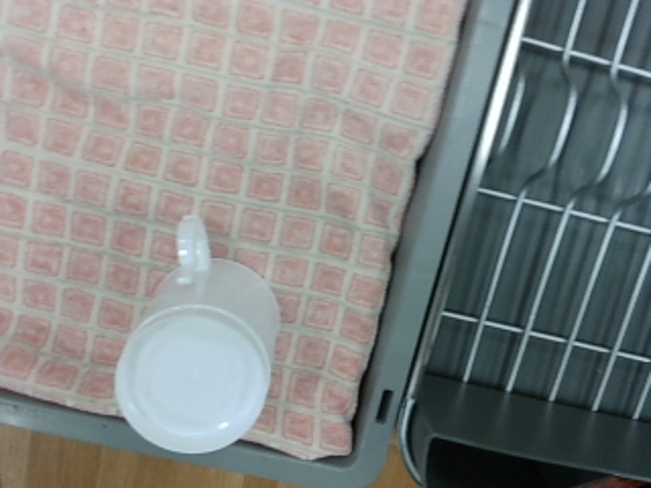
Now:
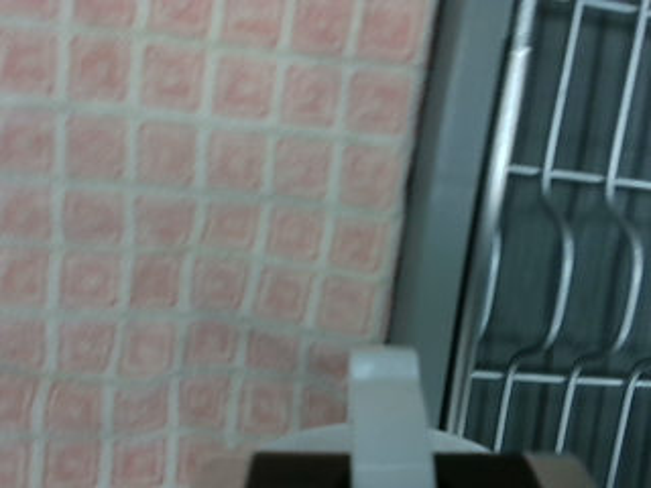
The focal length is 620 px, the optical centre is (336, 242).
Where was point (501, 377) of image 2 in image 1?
[513, 199]
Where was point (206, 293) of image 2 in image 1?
[322, 79]
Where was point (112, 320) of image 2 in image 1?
[261, 89]
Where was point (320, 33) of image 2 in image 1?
out of view
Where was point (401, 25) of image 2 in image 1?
out of view
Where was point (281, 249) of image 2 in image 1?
[375, 55]
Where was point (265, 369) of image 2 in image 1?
[352, 139]
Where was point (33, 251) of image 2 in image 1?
[219, 34]
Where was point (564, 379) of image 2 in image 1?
[561, 209]
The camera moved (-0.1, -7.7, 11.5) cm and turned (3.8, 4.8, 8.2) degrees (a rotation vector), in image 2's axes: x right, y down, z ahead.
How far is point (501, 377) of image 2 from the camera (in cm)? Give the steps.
Same point in image 1: (513, 199)
Lens distortion: small
With the camera's turn undone = (513, 199) rotated by (-3.8, -4.8, -8.2) degrees = (453, 220)
Disparity in y = 220 - 377 = -157 px
Pixels from centre = 220 - 242 = -22 px
Depth = (focal length * move down - pixels from centre * move ahead) / disparity = (620 * (-7.7) - (-22) * 11.5) / (-157) = (-4774 - (-253)) / (-157) = -4521 / (-157) = 28.8 cm
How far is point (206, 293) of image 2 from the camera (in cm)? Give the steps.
Same point in image 1: (322, 79)
Lens distortion: small
With the camera's turn undone = (322, 79) rotated by (-3.8, -4.8, -8.2) degrees = (250, 129)
Disparity in y = 129 - 293 = -164 px
Pixels from centre = 129 - 242 = -113 px
Depth = (focal length * move down - pixels from centre * move ahead) / disparity = (620 * (-7.7) - (-113) * 11.5) / (-164) = (-4774 - (-1299.5)) / (-164) = -3474.5 / (-164) = 21.2 cm
